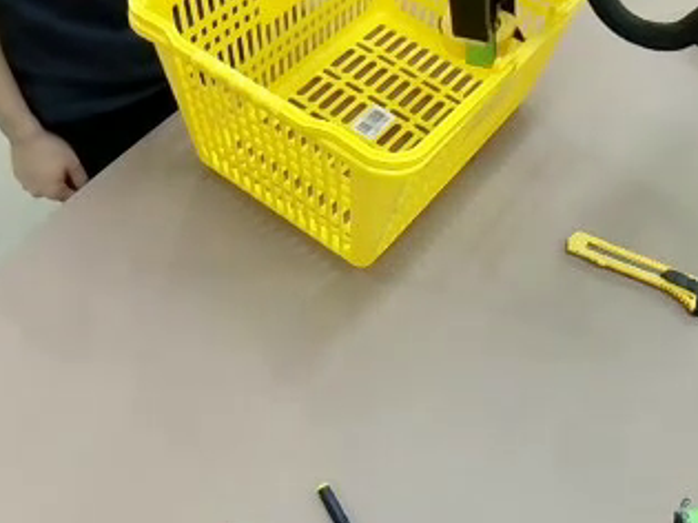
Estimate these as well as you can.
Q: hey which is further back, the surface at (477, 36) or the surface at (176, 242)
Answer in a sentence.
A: The farther one is the surface at (176, 242).
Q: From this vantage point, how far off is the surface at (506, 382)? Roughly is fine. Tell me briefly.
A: Estimated at 25 inches.
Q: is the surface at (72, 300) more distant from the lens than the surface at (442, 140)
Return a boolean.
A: true
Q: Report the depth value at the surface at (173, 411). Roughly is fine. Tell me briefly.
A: Close to 23 inches.
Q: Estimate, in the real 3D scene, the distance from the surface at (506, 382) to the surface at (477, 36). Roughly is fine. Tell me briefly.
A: 11 inches
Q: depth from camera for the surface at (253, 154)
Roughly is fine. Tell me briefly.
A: 24 inches from the camera.
